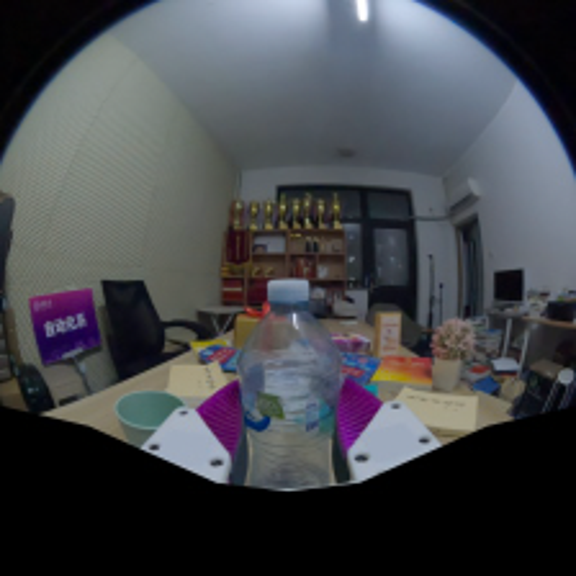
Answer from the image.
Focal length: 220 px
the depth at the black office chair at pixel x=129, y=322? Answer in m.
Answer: about 1.20m
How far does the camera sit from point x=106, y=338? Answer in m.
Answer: about 1.27m
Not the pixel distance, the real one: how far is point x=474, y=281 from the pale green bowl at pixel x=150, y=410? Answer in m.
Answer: about 4.16m
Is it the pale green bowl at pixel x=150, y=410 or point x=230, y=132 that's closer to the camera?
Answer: the pale green bowl at pixel x=150, y=410
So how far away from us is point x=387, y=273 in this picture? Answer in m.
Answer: about 3.33m
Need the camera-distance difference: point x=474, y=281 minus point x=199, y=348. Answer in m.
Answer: about 2.09m
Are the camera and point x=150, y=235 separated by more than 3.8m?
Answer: no
